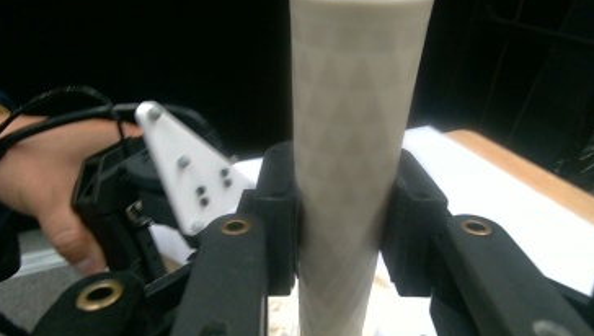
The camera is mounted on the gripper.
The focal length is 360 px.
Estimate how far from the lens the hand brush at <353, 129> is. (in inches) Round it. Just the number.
3
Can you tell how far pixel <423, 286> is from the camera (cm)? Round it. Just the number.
8
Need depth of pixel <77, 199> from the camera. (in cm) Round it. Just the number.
21
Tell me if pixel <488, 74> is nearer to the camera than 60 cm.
No
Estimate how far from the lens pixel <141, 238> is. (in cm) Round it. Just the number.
22
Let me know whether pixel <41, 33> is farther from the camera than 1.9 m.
No
